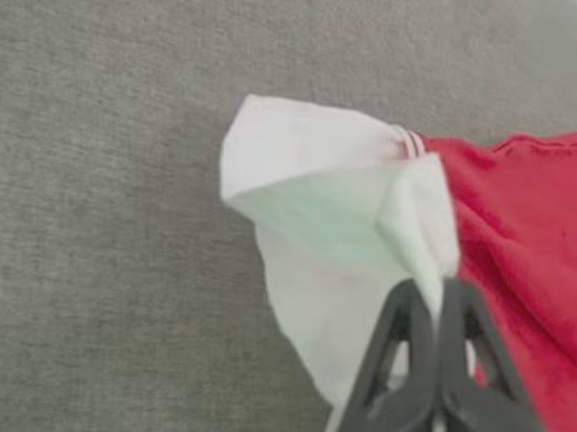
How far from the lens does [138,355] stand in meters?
0.176

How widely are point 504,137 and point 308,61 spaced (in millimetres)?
102

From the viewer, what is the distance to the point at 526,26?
36.7 centimetres

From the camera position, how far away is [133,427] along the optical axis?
6.67 inches

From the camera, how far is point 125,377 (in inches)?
6.79

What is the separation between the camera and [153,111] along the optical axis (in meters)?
0.206

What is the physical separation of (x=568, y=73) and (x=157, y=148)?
26.2 centimetres

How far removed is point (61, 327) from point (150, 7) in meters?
0.105

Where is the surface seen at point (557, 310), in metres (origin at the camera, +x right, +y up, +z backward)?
(0.100, -0.036, -0.245)

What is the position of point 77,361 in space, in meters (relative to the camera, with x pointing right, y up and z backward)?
(-0.046, -0.033, -0.169)

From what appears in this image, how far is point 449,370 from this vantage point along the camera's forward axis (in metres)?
0.082

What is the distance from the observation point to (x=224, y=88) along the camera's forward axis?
0.732 ft

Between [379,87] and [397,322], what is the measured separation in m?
0.186

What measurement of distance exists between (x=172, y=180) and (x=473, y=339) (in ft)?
0.414

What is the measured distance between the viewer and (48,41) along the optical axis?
0.199 meters

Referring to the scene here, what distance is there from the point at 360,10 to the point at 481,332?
0.718ft

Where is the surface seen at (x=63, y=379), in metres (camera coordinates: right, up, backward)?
(-0.048, -0.036, -0.166)

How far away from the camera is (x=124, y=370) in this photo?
173mm
